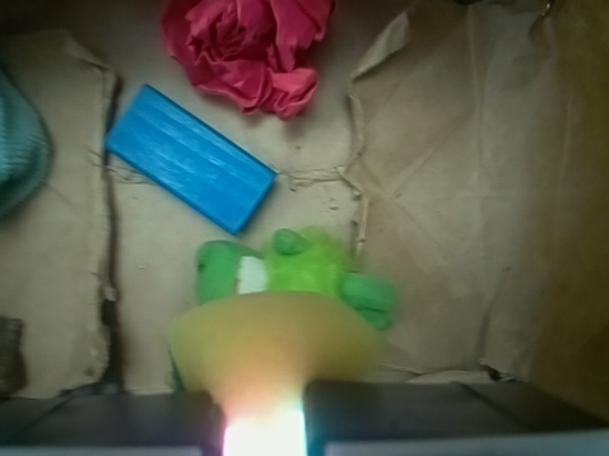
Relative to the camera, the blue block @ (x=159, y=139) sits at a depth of 16 centimetres.
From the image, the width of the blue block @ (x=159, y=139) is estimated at 3 centimetres.
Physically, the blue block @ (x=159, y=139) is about 6 centimetres in length.
